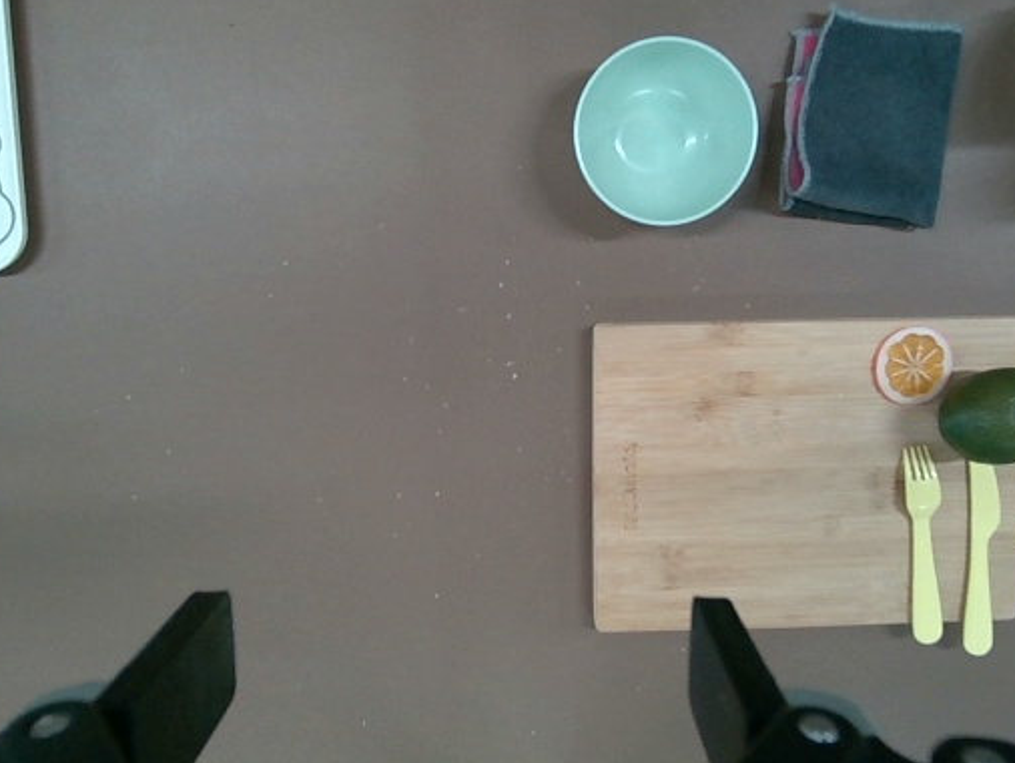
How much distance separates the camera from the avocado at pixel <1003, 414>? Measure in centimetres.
51.5 cm
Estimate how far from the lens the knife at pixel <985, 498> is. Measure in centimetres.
57.8 cm
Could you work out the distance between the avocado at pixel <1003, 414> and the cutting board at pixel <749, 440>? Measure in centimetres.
16.7 cm
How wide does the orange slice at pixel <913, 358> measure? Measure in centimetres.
5.6 cm
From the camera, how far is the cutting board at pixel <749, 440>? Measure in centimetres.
57.2 cm
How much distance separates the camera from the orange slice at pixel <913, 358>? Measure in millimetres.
561 mm
